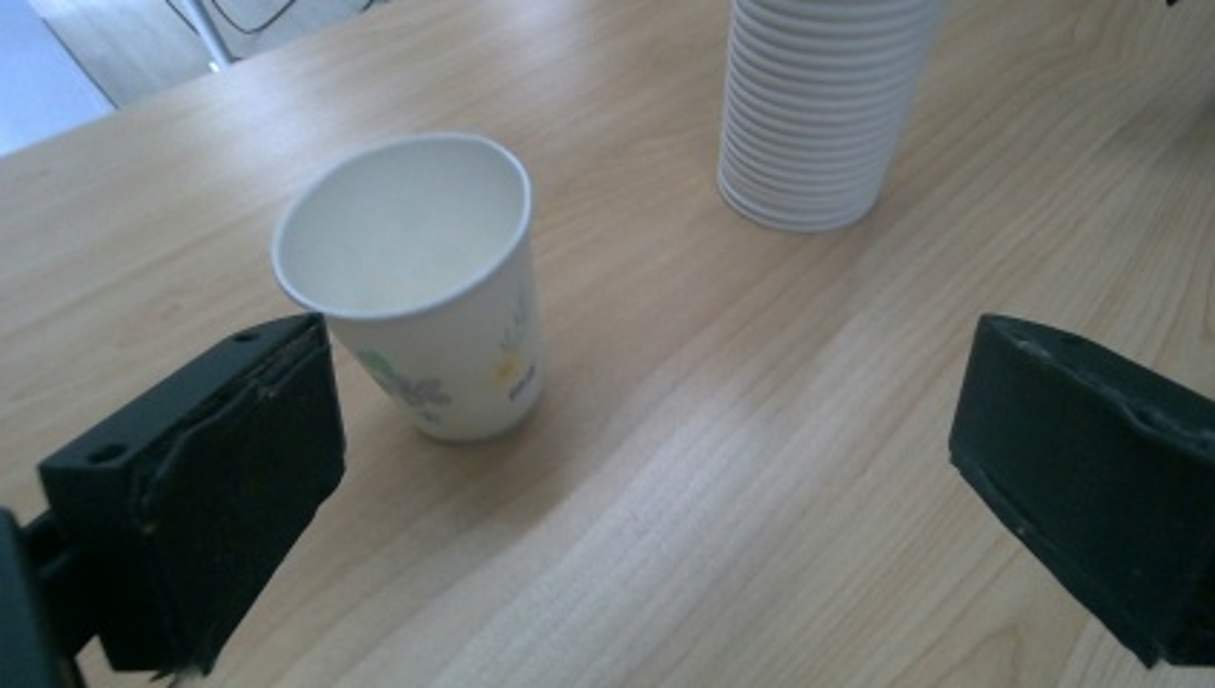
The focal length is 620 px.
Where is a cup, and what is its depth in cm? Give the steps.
Pixel: (402, 247)
Edges: (394, 142), (417, 425)
Size in the image = √((417 - 394)² + (425 - 142)²) = 284 px
Actual size ≈ 8.9 cm
Depth = focal length · actual size / size in the image = 620 · 8.9 / 284 = 19.4 cm
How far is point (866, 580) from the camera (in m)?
0.177
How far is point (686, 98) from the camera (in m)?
0.337
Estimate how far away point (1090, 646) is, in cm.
16.3
